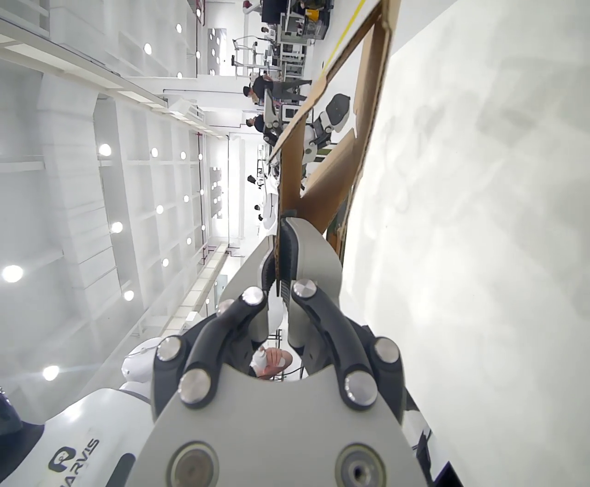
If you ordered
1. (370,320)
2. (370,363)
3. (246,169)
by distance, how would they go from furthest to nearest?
(246,169)
(370,320)
(370,363)

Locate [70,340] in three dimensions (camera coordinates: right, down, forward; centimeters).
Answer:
(-358.7, 183.9, 331.7)

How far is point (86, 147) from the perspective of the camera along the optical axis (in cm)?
367.9

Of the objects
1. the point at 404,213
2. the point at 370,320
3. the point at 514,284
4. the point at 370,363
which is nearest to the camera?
the point at 370,363

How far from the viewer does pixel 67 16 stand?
2.81 m

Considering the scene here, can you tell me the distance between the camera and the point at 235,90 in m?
4.51

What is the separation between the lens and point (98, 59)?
3420 millimetres

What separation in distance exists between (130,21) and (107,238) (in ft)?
13.81

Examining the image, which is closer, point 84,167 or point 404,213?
point 404,213

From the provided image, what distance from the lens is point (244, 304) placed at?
8.3 cm

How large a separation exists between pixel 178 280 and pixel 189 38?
6.17m

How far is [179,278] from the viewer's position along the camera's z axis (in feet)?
19.01

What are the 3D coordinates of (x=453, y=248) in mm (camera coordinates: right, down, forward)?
(221, 26, 282)

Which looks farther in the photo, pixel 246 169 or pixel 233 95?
pixel 246 169

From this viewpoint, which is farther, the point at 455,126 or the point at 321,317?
the point at 455,126

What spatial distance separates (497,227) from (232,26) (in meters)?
7.22

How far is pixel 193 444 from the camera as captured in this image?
4.5 centimetres

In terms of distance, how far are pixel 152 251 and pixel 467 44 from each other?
19.016ft

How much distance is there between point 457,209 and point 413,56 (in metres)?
0.28

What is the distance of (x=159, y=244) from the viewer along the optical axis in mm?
5147

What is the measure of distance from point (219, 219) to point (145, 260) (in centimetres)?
245.2

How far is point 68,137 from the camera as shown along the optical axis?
3379 mm

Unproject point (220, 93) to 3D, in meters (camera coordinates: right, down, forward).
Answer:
(-1.420, -2.840, 4.547)
